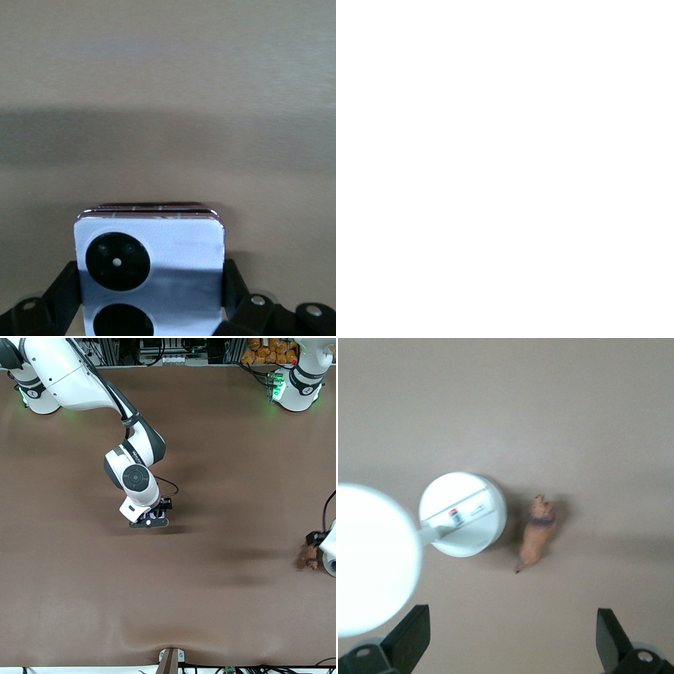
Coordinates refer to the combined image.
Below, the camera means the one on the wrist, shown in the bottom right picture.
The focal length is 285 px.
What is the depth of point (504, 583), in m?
0.432
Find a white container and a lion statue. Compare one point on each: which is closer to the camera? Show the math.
White container: at (464, 513), depth ~ 39.6 cm
Lion statue: at (536, 534), depth ~ 34.4 cm
Compare the depths: 34.4 < 39.6
Closer to the camera: lion statue
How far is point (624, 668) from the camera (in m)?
0.098
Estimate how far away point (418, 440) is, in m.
0.426
